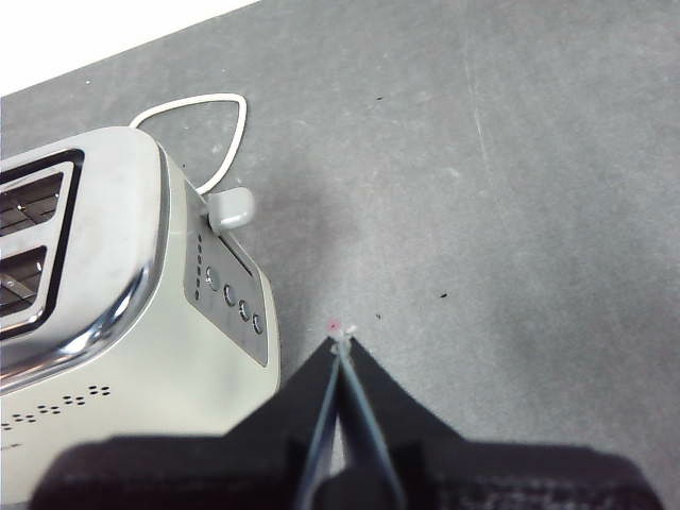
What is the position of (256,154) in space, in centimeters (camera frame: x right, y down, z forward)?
(-9.8, -10.6, 51.2)

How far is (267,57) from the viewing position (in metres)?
0.604

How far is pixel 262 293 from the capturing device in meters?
0.355

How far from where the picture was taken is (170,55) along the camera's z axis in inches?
26.13

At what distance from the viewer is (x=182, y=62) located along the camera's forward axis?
648 millimetres

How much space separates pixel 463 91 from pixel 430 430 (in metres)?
0.454

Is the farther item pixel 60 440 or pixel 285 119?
pixel 285 119

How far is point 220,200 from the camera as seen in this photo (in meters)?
0.289

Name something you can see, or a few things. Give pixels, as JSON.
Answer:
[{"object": "white cable", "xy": [242, 117]}]

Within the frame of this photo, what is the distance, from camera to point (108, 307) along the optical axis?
20.9 centimetres

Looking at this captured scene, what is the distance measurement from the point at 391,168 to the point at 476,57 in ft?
0.537

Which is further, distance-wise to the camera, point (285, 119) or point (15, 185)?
point (285, 119)

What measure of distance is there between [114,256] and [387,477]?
0.189m

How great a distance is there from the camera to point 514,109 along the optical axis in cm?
45.1

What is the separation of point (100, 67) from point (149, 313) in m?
0.625

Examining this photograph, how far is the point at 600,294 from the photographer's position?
0.338 m

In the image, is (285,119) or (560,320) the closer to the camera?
(560,320)

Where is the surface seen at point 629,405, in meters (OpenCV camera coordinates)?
(0.174, 0.094, 0.298)
